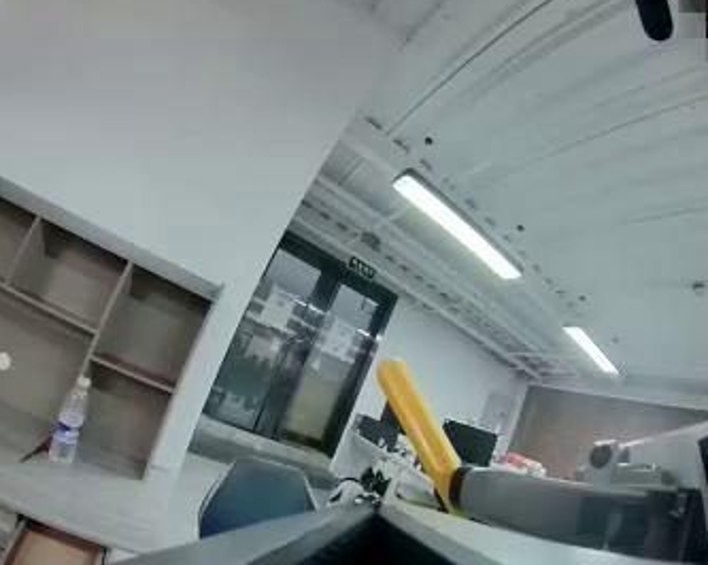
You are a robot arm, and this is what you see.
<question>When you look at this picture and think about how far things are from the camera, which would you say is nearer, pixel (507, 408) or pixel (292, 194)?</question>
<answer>pixel (292, 194)</answer>
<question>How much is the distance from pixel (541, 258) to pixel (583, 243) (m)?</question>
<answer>approximately 0.47 m</answer>
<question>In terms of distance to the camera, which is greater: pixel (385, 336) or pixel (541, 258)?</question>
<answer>pixel (385, 336)</answer>
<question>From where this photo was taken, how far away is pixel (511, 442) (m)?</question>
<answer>approximately 4.65 m</answer>
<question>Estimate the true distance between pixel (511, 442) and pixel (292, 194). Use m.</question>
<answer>approximately 5.47 m</answer>
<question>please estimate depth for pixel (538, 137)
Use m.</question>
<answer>approximately 1.71 m</answer>
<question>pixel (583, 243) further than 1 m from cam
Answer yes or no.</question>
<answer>yes</answer>
